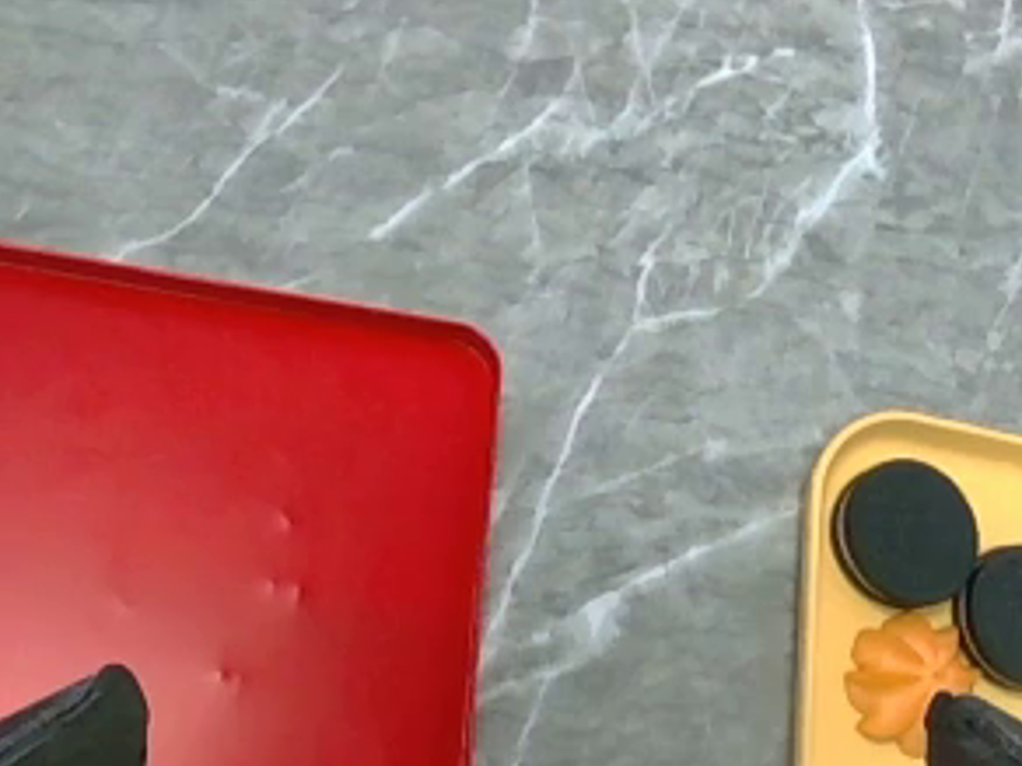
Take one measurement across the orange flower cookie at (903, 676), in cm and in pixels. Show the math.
True size ≈ 4.0 cm
Edges: (862, 733), (938, 628)
Size in pixels = √((938 - 862)² + (733 - 628)²) = 130 px
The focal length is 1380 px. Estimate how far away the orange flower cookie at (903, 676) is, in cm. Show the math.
Distance from the camera = focal length × true size / size in pixels = 1380 × 4.0 / 130 = 42.5 cm
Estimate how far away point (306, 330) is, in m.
0.39
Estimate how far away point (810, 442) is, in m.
0.43
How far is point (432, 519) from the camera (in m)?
0.38
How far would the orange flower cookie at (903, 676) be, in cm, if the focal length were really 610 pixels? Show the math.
Distance from the camera = focal length × true size / size in pixels = 610 × 4.0 / 130 = 18.8 cm
